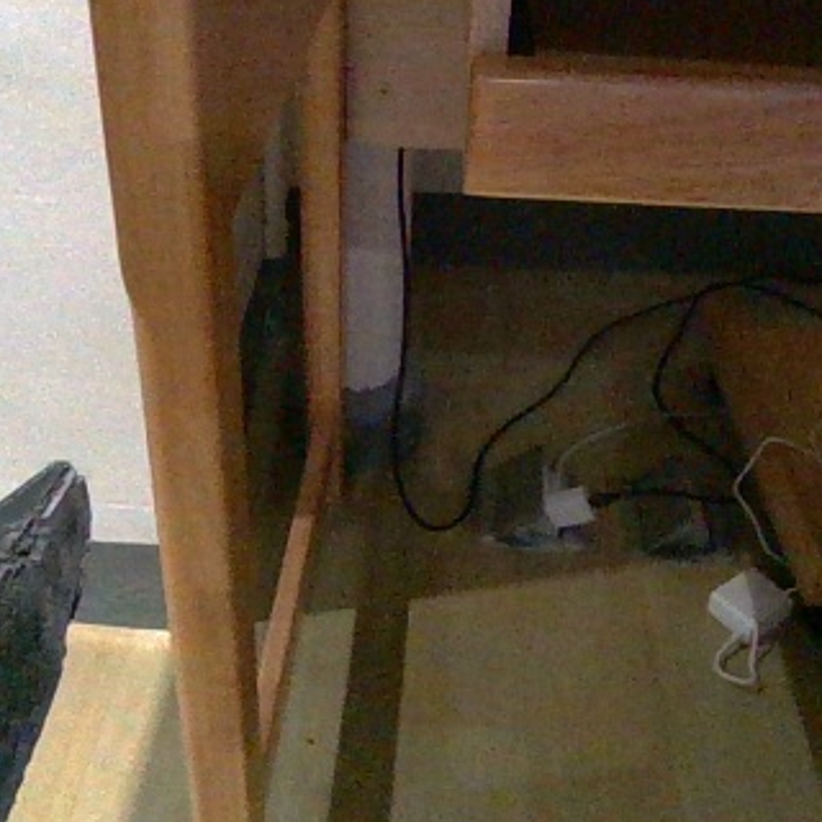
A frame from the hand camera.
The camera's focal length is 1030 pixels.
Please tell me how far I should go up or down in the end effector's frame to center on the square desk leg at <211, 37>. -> 37 mm down.
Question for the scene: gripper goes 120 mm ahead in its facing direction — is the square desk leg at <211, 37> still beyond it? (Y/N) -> Y.
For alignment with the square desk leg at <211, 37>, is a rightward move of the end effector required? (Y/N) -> N.
